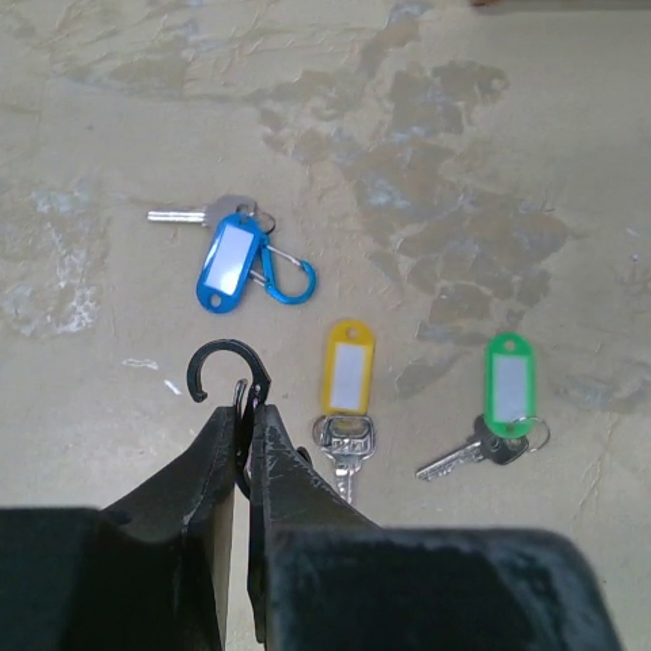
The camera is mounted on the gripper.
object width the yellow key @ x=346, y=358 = 2.2 centimeters
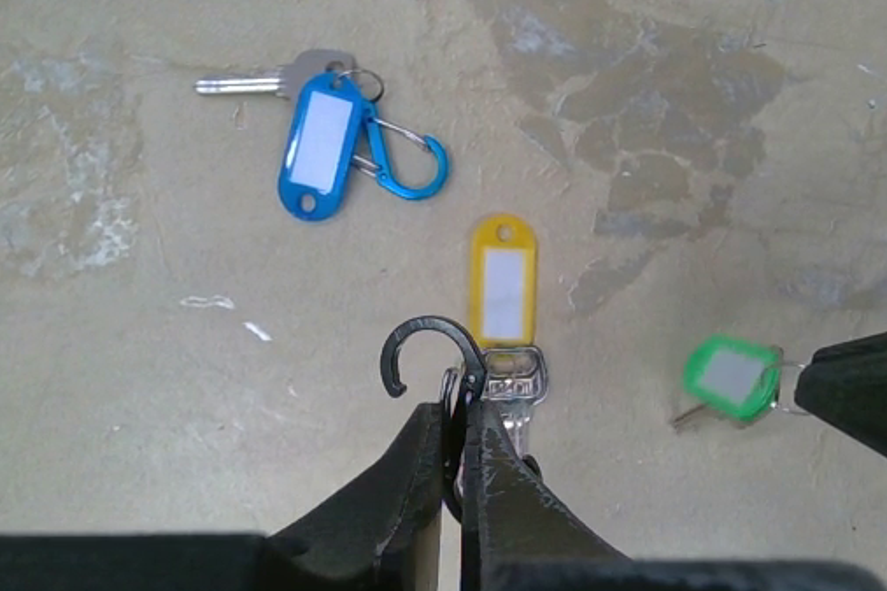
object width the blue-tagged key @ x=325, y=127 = 2.2 centimeters
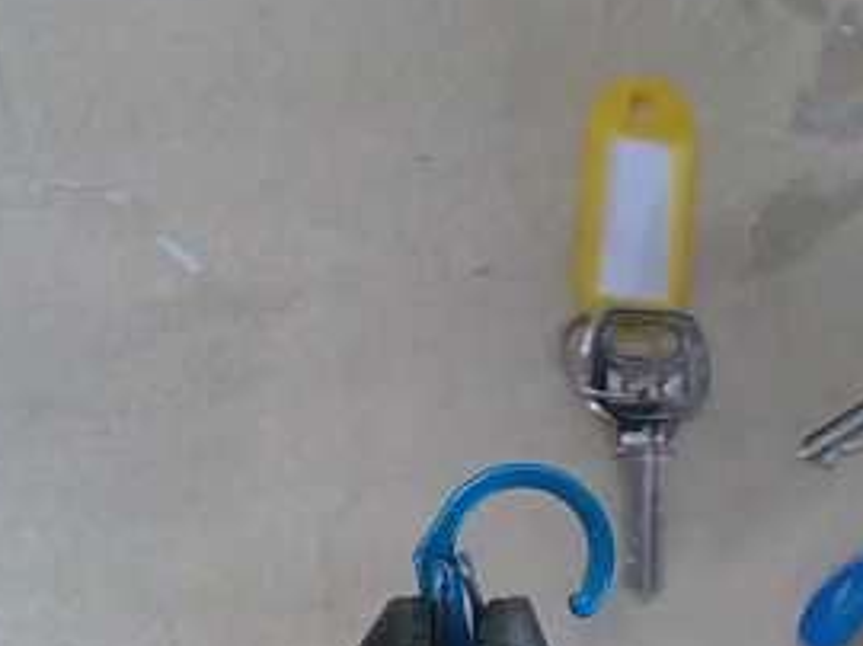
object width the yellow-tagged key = 2.1 centimeters
